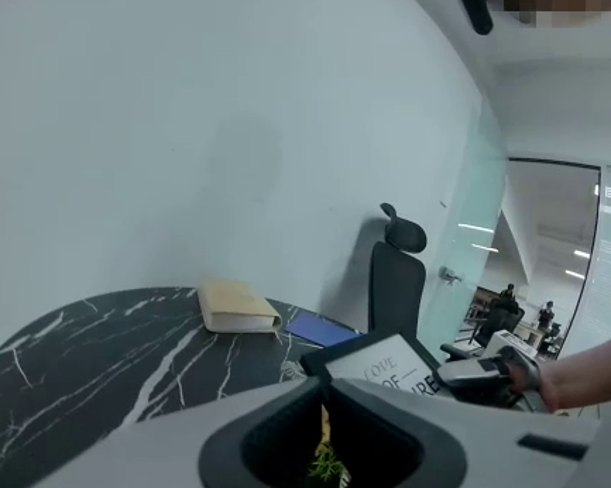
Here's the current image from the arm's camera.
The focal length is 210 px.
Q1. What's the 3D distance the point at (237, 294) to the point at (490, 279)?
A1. 592.3 cm.

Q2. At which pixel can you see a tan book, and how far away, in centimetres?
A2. (236, 306), 42.5 cm

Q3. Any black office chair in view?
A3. Yes.

